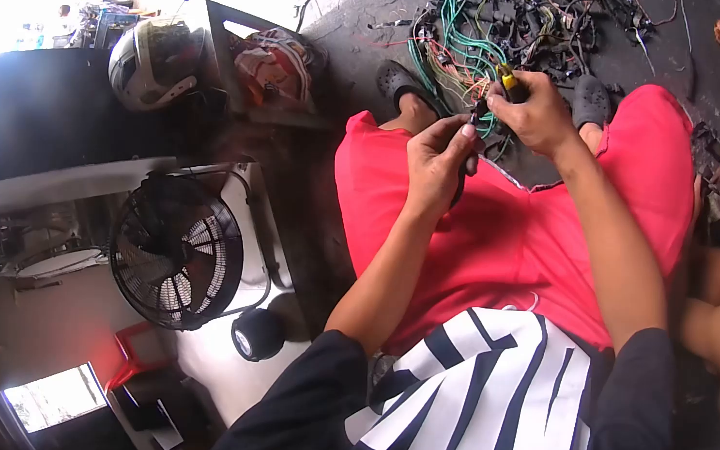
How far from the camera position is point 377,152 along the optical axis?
0.437 meters

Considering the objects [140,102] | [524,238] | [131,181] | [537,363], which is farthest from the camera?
[131,181]

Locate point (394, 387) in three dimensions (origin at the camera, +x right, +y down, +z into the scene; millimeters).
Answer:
(48, 203, 336)

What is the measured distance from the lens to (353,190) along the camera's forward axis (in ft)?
1.407

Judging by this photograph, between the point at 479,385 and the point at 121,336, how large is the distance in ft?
9.934

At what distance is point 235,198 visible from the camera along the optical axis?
1.175 m

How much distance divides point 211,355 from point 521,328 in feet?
6.427

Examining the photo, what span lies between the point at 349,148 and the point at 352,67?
62.3 centimetres

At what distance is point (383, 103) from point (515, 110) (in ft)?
2.281

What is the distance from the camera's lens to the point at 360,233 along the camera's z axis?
0.421 metres

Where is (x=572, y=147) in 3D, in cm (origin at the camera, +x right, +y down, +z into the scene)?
(20.1, -6.8, 22.0)

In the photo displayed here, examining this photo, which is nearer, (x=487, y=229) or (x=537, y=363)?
(x=537, y=363)

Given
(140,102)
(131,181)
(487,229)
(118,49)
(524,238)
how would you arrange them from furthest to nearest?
(131,181) → (140,102) → (118,49) → (487,229) → (524,238)

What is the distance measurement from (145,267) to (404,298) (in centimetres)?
87.1

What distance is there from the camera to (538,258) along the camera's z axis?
0.306 m

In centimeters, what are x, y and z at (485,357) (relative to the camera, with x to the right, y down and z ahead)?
(13.3, 13.6, 26.9)

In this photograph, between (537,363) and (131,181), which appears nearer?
(537,363)

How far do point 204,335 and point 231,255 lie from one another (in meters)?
0.956

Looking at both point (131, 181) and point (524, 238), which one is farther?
point (131, 181)

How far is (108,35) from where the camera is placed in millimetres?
2400

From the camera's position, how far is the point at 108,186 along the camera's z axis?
82.6 cm

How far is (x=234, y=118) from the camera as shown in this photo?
648 mm

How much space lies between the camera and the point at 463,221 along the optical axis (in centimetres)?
38.7
